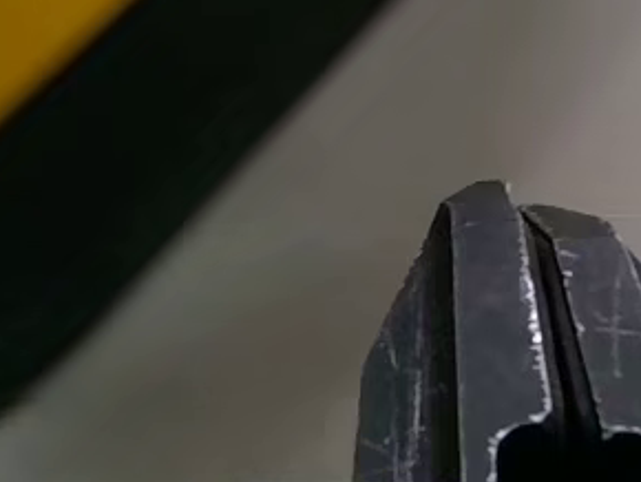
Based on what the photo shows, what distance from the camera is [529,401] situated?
6.1cm

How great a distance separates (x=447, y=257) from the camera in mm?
75

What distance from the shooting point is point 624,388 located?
6.3 cm

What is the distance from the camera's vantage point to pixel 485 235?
7.6 centimetres

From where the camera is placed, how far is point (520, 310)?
69mm

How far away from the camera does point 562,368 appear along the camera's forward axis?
6.7cm
